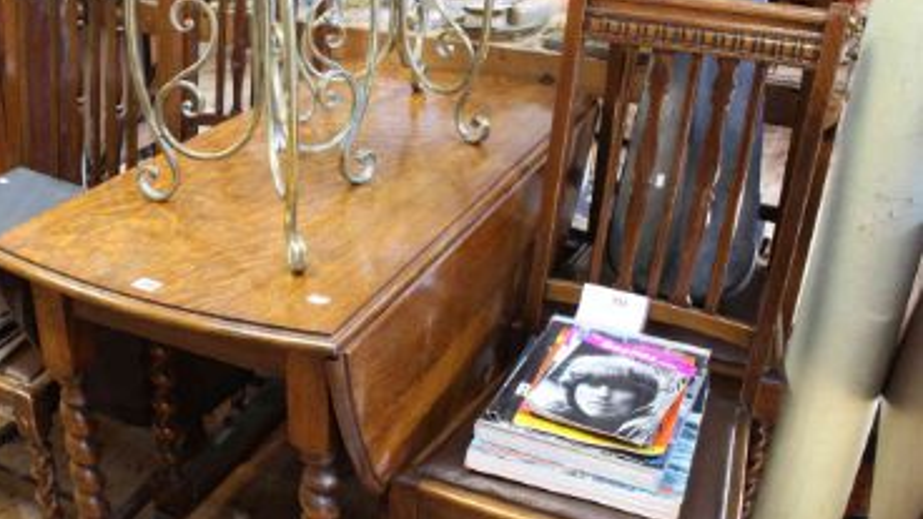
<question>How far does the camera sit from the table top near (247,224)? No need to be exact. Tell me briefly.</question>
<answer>6 ft from the camera.</answer>
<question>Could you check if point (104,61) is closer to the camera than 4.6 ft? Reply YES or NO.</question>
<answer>NO</answer>
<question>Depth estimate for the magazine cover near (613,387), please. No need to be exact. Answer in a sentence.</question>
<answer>The depth is 6 ft.</answer>
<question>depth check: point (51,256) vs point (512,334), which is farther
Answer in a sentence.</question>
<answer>My answer is point (512,334).</answer>
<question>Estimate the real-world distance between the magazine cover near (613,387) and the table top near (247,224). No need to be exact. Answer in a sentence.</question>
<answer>That's roughly 2 ft.</answer>
